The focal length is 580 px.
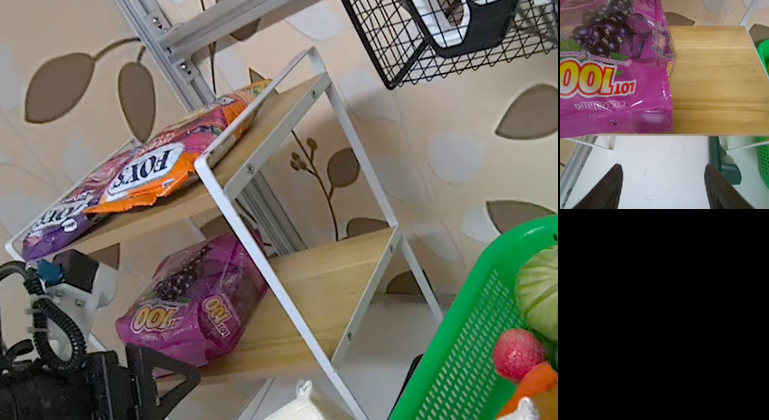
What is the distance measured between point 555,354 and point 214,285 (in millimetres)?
365

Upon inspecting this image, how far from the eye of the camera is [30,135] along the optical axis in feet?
2.570

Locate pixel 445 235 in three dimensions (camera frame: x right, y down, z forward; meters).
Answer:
(0.220, 0.032, 0.732)

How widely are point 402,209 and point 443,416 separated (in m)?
0.304

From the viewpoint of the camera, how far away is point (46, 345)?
0.486m

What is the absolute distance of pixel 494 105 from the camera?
1.920ft

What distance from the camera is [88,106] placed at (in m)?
0.828

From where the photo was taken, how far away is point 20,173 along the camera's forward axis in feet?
2.531

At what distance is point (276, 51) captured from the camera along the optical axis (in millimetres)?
754

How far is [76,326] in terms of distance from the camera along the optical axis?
50.1 cm

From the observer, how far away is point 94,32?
0.843 m

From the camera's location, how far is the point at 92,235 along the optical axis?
0.574 metres

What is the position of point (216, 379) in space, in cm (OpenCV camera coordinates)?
(-6.1, 16.8, 60.8)

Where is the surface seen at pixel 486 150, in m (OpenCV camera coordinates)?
(0.229, -0.059, 0.619)

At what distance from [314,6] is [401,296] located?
38.6cm
